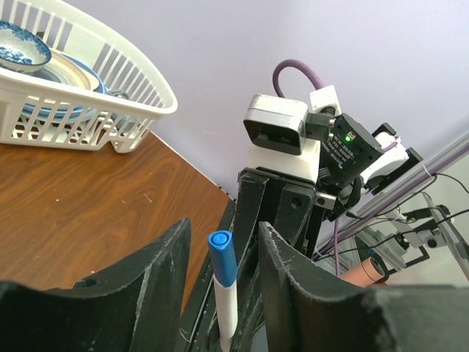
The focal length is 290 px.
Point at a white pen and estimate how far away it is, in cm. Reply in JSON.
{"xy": [220, 240], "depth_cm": 14.1}
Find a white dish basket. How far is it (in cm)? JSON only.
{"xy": [72, 32], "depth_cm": 65.4}
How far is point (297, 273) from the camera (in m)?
0.080
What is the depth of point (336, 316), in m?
0.041
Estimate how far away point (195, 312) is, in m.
0.510
